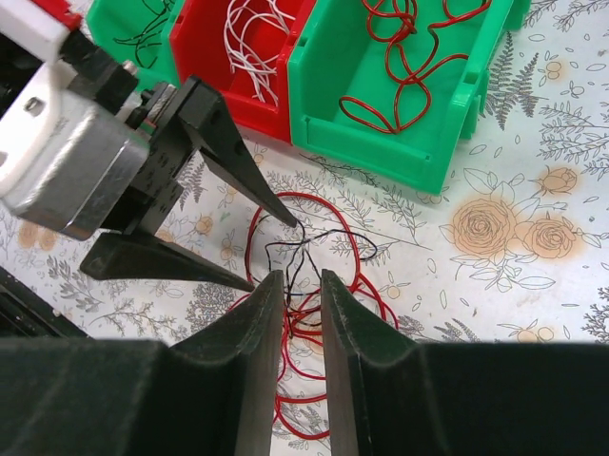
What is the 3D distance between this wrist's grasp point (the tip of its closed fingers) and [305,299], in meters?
0.15

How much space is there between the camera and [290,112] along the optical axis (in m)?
0.28

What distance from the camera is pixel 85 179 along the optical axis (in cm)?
11.3

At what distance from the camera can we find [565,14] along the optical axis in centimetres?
26.4

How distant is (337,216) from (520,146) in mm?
140

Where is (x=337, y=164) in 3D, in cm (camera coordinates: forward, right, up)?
(31.1, 2.7, 5.6)

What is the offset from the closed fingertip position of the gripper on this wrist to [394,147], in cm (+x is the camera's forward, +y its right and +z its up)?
(9.8, 6.1, 7.5)

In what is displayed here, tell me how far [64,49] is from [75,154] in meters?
0.03

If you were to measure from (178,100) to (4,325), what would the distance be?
436mm

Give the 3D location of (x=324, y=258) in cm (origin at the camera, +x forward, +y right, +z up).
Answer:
(29.9, 1.6, -2.1)

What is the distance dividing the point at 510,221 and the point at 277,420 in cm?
22.6

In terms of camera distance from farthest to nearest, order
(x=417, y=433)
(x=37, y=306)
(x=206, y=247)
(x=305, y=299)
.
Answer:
(x=37, y=306)
(x=206, y=247)
(x=305, y=299)
(x=417, y=433)

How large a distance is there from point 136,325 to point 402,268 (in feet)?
0.85

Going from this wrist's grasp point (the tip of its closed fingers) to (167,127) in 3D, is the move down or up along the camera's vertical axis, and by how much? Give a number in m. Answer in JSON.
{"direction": "up", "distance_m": 0.067}

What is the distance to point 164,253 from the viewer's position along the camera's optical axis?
199 mm

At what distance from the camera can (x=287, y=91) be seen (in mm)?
266

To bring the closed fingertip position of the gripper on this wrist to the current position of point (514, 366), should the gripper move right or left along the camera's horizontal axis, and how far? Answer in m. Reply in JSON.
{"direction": "right", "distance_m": 0.020}

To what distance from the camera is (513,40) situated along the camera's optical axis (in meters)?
0.27

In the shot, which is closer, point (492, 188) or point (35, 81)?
point (35, 81)

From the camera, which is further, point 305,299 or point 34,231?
point 34,231

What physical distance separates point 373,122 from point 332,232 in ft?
0.31

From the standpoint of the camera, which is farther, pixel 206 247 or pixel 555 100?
pixel 206 247

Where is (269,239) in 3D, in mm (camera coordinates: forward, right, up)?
(322, -30, -7)

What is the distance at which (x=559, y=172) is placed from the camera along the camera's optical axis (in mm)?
247

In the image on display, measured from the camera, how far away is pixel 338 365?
75 millimetres

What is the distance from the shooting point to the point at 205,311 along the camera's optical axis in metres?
0.33

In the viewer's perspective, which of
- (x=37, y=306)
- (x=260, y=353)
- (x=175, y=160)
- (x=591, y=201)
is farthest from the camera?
(x=37, y=306)
